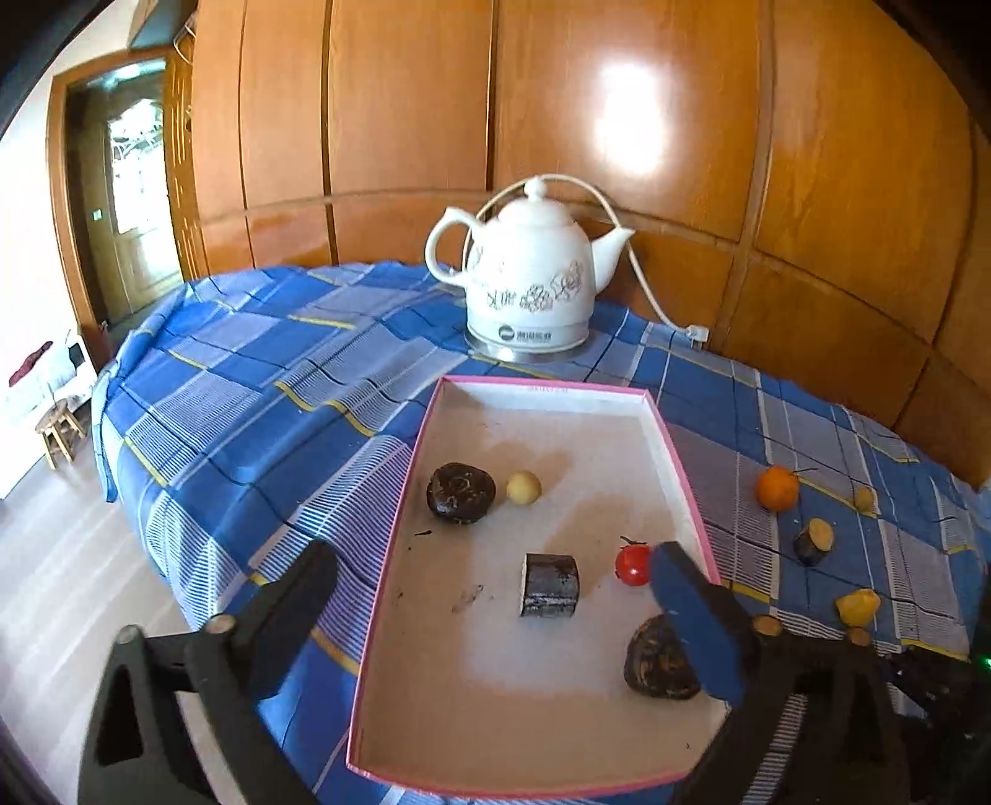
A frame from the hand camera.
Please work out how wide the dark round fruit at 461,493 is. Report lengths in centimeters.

roughly 4.3 cm

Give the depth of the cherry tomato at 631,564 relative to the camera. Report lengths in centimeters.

Roughly 20.2 cm.

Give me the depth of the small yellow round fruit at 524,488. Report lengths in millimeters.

About 248 mm from the camera.

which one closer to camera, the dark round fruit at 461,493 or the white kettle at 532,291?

The dark round fruit is closest.

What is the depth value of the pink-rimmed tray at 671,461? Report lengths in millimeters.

Roughly 260 mm from the viewpoint.

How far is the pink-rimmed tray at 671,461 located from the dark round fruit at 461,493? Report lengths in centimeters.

Around 15.4 cm.

